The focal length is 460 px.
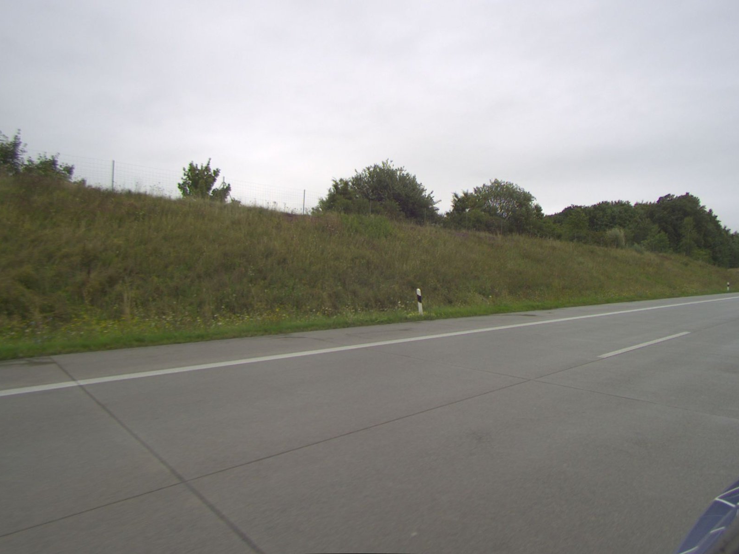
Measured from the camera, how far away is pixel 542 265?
35.2m

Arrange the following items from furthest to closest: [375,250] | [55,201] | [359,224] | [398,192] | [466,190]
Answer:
1. [466,190]
2. [398,192]
3. [359,224]
4. [375,250]
5. [55,201]

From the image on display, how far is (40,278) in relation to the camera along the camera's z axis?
1268 cm

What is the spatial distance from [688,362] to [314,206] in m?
24.8

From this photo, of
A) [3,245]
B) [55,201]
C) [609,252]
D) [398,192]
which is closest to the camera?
[3,245]

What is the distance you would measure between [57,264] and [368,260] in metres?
13.4

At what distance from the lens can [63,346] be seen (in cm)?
877

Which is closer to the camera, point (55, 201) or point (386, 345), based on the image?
point (386, 345)

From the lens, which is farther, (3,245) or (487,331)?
(3,245)

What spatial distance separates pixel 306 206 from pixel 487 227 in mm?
20151

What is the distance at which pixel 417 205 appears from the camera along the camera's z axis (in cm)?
3825

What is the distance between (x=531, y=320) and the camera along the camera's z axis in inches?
592

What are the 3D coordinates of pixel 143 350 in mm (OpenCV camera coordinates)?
(-4344, 1364, 8759)

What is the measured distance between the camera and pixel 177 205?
2114cm

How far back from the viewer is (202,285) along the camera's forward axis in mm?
15703

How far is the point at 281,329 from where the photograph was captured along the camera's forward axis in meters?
11.8

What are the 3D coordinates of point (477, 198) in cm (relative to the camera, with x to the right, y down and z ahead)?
(1127, -790, 4784)

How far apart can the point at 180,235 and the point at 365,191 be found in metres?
21.9

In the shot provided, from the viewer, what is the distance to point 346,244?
2451cm

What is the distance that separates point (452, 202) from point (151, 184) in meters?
28.9

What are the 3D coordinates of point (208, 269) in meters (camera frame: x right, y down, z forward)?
(-5.85, -0.27, 16.63)

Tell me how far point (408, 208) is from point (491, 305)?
20.1 meters

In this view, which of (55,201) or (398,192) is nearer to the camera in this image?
(55,201)
